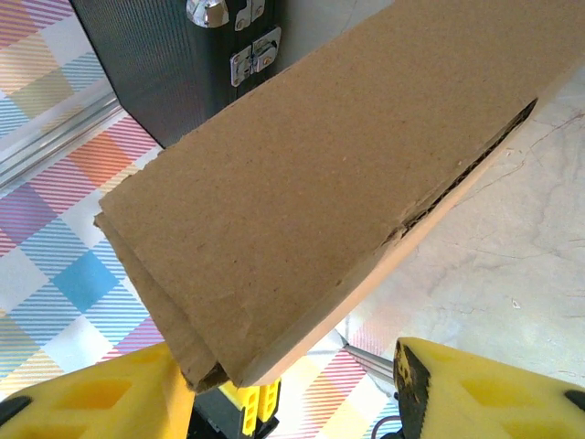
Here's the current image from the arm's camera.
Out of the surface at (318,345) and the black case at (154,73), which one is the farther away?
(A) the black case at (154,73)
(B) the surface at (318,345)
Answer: B
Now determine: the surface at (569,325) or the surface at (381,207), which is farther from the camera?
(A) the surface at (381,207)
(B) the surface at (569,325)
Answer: B
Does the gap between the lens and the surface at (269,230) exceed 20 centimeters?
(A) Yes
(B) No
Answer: B
